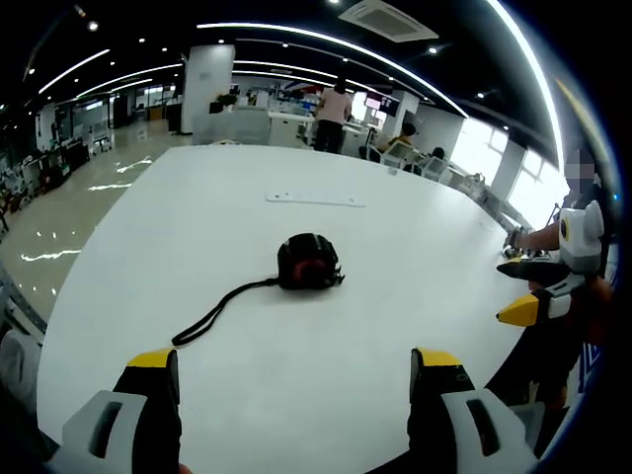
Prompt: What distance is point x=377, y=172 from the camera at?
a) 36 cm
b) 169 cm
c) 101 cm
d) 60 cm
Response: c) 101 cm

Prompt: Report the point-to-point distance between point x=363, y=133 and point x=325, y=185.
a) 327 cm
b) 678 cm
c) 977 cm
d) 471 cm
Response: a) 327 cm

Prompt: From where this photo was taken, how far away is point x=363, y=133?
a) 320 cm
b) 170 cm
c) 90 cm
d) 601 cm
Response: a) 320 cm

